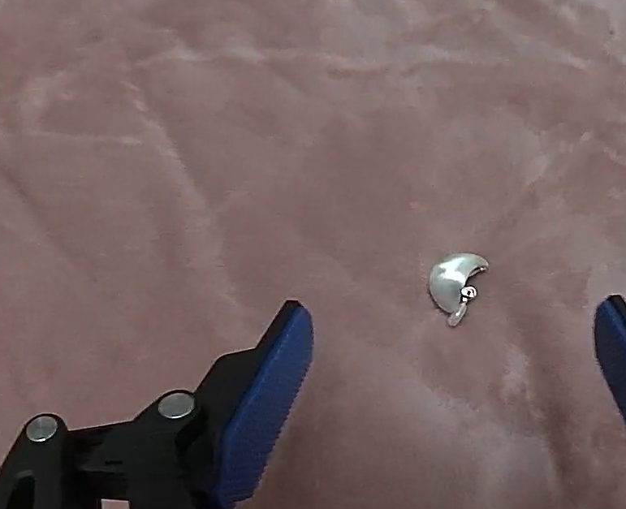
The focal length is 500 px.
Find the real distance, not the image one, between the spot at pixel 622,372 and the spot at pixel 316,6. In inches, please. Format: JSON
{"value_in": 10.7}
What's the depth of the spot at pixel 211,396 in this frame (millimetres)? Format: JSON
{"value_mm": 88}
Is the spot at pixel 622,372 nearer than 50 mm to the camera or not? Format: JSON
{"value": false}
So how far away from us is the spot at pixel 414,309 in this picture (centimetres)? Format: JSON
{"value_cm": 17.9}
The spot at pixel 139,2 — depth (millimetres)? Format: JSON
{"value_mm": 296}
